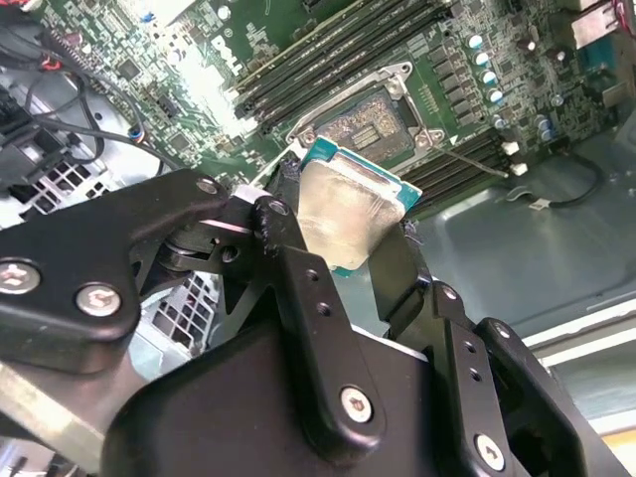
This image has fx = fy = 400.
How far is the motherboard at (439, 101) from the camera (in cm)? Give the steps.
Physical size ≈ 32.2 cm
Edges: (137, 101), (610, 101)
Size in the image = 610 - 137 = 473 px
Distance = focal length · physical size / size in the image = 400 · 32.2 / 473 = 27.2 cm
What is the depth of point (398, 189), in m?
0.14
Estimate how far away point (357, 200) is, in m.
0.14
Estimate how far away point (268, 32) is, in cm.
25.6
